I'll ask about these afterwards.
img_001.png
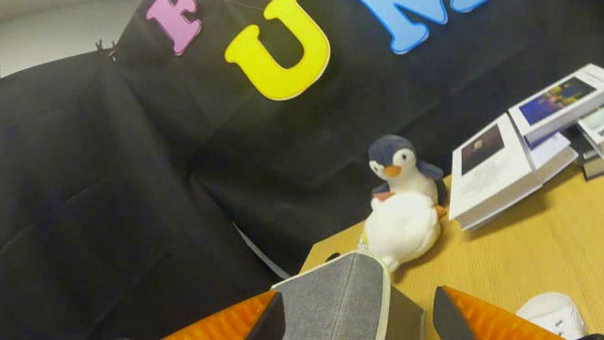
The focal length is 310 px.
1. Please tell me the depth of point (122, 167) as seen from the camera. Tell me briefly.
About 1.017 m from the camera.
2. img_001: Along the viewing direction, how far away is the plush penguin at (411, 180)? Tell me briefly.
Its depth is about 0.634 m.
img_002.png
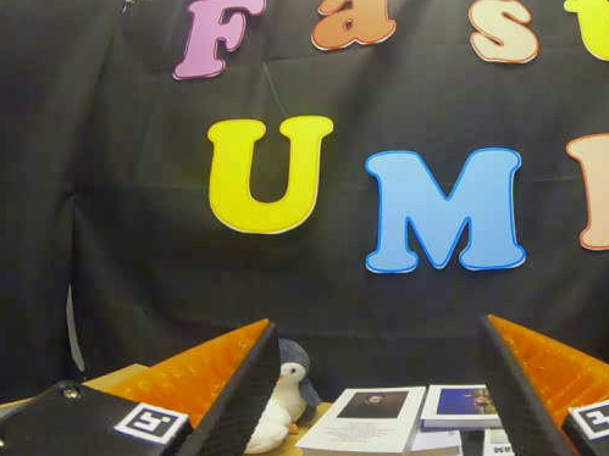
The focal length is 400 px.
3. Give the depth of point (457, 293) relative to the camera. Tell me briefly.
I'd say 0.838 m.
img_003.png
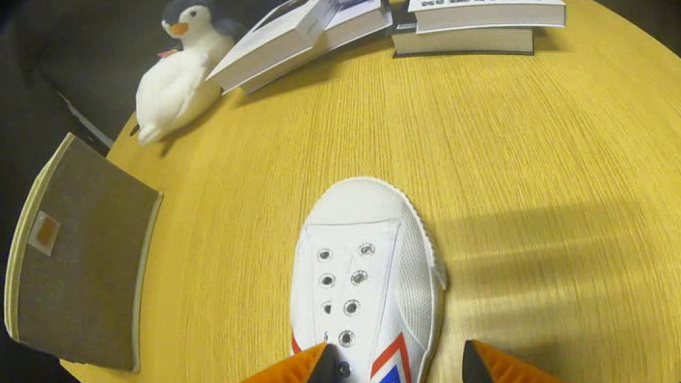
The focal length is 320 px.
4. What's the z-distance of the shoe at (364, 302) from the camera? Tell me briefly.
Maybe 0.143 m.
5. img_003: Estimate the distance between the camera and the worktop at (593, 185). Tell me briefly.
About 0.161 m.
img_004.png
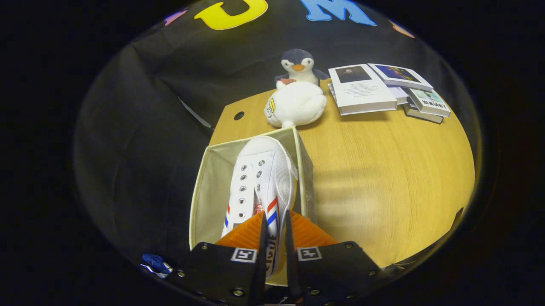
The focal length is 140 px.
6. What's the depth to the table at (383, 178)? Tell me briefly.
0.252 m, roughly.
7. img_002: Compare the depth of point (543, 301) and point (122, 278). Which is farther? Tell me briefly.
Farther: point (122, 278)
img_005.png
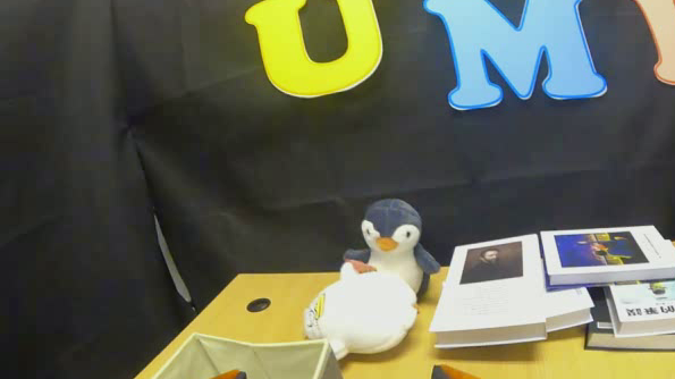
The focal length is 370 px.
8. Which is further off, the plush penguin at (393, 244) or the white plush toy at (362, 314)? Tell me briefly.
The plush penguin is the farther one.
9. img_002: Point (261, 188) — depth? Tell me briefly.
0.990 m or so.
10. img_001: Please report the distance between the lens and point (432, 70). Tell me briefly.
I'd say 0.728 m.
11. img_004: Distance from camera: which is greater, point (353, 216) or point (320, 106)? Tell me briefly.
Point (320, 106) is further away.
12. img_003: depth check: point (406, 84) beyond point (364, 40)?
no
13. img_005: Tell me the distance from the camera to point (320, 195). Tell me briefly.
I'd say 0.948 m.
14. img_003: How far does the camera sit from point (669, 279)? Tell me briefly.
Looks like 0.103 m.
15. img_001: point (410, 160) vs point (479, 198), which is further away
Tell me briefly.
That's point (410, 160).
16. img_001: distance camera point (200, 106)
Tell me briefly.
The camera is 1.093 m from point (200, 106).
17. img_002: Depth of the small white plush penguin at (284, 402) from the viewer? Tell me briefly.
It's 0.689 m away.
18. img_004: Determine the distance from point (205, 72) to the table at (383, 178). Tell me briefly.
0.946 m or so.
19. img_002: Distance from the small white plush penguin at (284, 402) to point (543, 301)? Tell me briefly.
approx 0.598 m
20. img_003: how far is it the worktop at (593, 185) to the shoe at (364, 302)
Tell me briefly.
Roughly 0.171 m in a straight line.
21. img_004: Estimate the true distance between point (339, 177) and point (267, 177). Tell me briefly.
I get 0.220 m.
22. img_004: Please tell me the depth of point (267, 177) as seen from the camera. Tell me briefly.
I'd say 0.157 m.
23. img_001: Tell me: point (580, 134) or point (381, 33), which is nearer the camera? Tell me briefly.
It looks like point (580, 134) is nearer.
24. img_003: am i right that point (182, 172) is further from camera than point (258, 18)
no
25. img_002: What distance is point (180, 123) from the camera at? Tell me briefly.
I'd estimate 1.085 m.
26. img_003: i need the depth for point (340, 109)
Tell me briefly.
I'd say 0.324 m.
